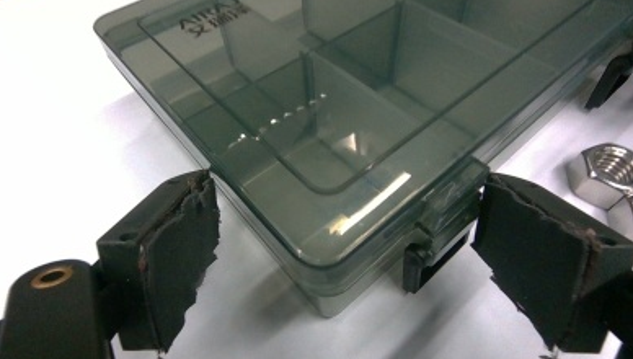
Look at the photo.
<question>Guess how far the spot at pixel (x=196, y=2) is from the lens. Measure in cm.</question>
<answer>about 14.1 cm</answer>
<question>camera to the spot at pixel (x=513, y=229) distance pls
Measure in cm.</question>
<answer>about 7.7 cm</answer>
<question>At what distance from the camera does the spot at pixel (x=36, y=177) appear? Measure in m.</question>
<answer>about 0.147 m</answer>
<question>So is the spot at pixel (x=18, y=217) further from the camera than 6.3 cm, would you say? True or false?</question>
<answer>true</answer>
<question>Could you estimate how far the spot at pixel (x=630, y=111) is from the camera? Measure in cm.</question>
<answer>about 15.4 cm</answer>
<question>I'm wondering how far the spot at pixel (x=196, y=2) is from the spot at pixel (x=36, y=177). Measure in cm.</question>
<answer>about 9.9 cm</answer>
